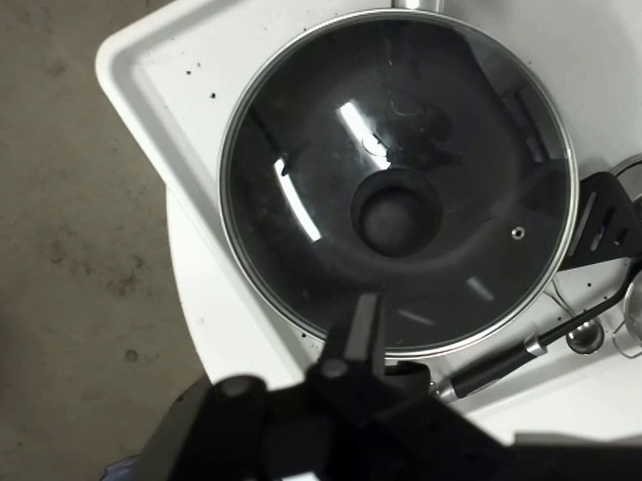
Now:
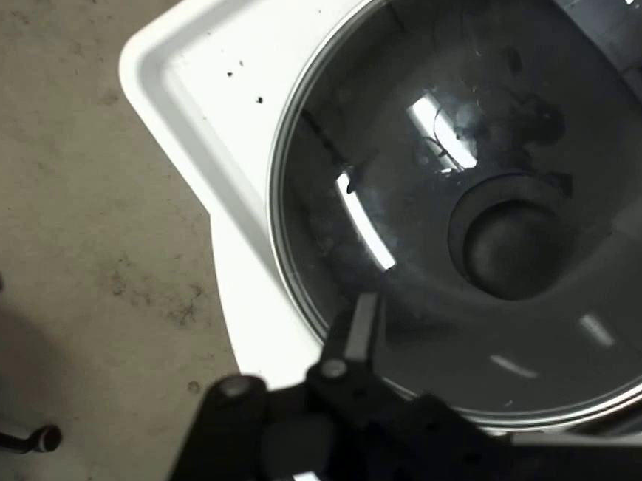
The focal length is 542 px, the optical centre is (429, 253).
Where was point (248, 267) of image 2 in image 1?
[198, 234]
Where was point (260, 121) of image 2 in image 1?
[213, 112]
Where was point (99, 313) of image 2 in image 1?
[36, 280]
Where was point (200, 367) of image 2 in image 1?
[138, 336]
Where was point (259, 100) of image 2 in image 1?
[212, 95]
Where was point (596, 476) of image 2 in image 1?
on the gripper
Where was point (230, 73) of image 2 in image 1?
[188, 72]
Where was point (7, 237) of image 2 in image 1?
out of view
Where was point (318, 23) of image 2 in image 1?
[266, 37]
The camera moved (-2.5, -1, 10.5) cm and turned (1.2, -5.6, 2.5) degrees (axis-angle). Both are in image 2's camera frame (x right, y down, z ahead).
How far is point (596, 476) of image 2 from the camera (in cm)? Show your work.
In image 1: it moves with the camera, so can't triangulate
Depth by eye ≈ 8.8 cm
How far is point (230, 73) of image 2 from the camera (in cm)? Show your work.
In image 1: (188, 72)
Lens distortion: small
With the camera's turn undone = (188, 72) rotated by (-1.2, 5.6, -2.5) degrees = (243, 100)
Shift in y = 100 − 73 = 27 px
Pixels from centre = 100 − 253 = -153 px
Depth = (focal length × move down − pixels from centre × move ahead) / shift = (542 × (-1) − (-153) × 10.5) / 27 = (-542 − (-1606.5)) / 27 = 1064.5 / 27 = 39.4 cm
